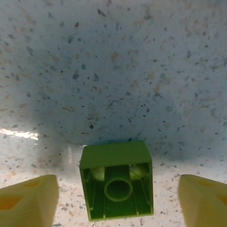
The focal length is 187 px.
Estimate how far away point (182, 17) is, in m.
0.084
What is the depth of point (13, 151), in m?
0.101
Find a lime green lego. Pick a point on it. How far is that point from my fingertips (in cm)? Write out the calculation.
Where the fingertips would meet: at (117, 183), depth: about 9.3 cm
Lime green lego: at (115, 160), depth: about 8.6 cm
Ahead = object depth - fingertip depth = 8.6 - 9.3 = -0.7 cm
Right of the fingertips: about -0.1 cm
Down from the fingertips: about -1.4 cm
Total distance = sqrt(ahead^2 + right^2 + down^2) = sqrt((-0.7)^2 + (-0.1)^2 + (-1.4)^2) = 1.6 cm
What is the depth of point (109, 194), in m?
0.089
